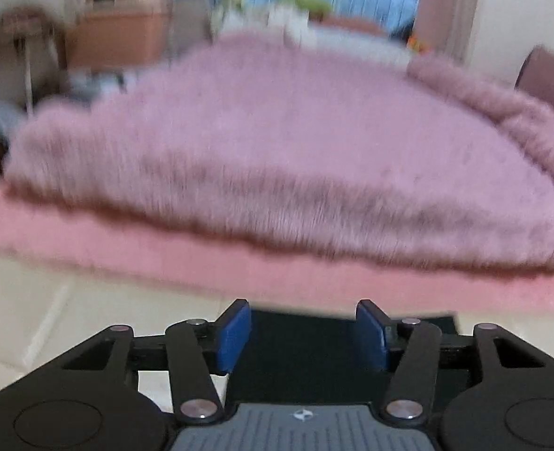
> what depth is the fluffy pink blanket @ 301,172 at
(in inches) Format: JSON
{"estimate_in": 17.6}
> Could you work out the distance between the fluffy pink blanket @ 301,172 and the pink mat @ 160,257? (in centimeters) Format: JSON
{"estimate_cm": 21.0}
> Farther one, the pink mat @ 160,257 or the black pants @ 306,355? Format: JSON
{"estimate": "pink mat"}
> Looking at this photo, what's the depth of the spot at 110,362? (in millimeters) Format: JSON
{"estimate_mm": 76}
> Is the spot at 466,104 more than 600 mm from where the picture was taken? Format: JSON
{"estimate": true}
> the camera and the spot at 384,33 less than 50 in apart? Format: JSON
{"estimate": false}
